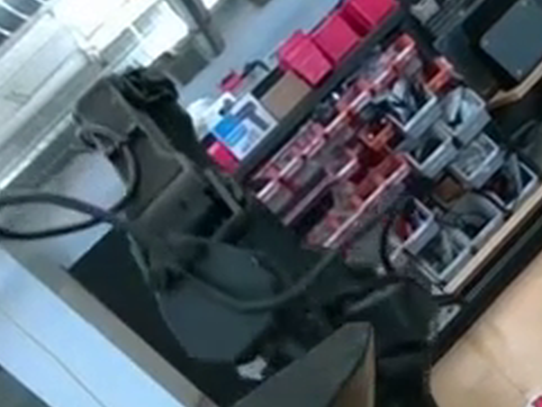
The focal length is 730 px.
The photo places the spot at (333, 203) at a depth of 2.53m.
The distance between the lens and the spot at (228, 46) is 4.54m.
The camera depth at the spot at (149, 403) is 4.41m.
